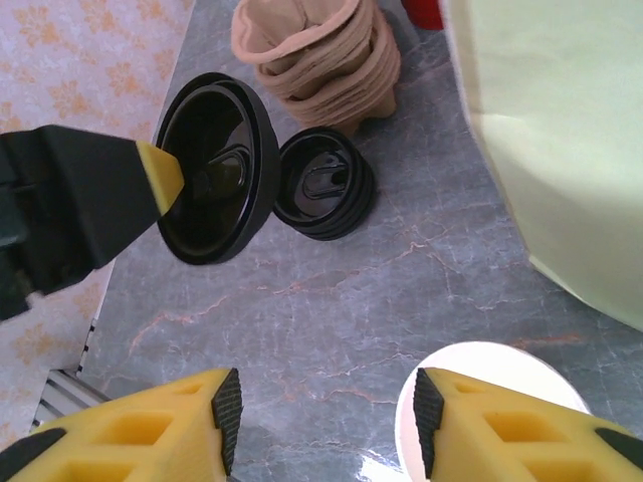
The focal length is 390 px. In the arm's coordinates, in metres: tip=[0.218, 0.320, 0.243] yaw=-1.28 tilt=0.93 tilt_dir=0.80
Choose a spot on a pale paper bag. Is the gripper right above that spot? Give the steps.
Pale paper bag: at (550, 69)
Where the gripper would land: (503, 372)
Gap right in the image: about 0.058 m
Gap up in the image: about 0.061 m
Image right, in the arm's axes = (cos(yaw), sin(yaw)) = (cos(-1.28), sin(-1.28)) = (0.287, -0.958)
Image up, in the arm's axes = (-sin(yaw), cos(yaw)) = (0.958, 0.287)
Move = gap right * image right + gap up * image up = 0.058 * (0.287, -0.958) + 0.061 * (0.958, 0.287) = (0.075, -0.038) m
Target = tip + move = (0.218, 0.320) + (0.075, -0.038) = (0.293, 0.282) m
Distance to move = sqrt(0.075^2 + (-0.038)^2) = 0.084 m
Lined up (within 0.02 m)? 0.084 >= 0.02, so no
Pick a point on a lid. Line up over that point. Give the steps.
Lid: at (215, 130)
Where the gripper would land: (503, 372)
Gap right in the image: about -0.091 m
Gap up in the image: about 0.123 m
Image right, in the arm's axes = (cos(yaw), sin(yaw)) = (cos(-1.28), sin(-1.28)) = (0.287, -0.958)
Image up, in the arm's axes = (-sin(yaw), cos(yaw)) = (0.958, 0.287)
Move = gap right * image right + gap up * image up = -0.091 * (0.287, -0.958) + 0.123 * (0.958, 0.287) = (0.092, 0.122) m
Target = tip + move = (0.218, 0.320) + (0.092, 0.122) = (0.310, 0.442) m
Distance to move = sqrt(0.092^2 + 0.122^2) = 0.153 m
Lined up already (within 0.02 m)? 0.153 >= 0.02, so no
